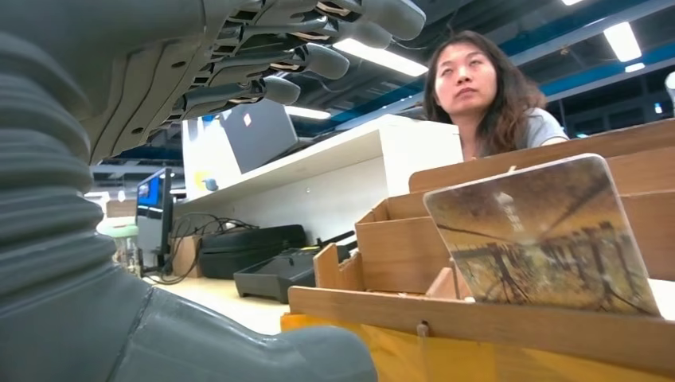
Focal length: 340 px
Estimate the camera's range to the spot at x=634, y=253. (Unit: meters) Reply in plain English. 0.09 m from the camera.
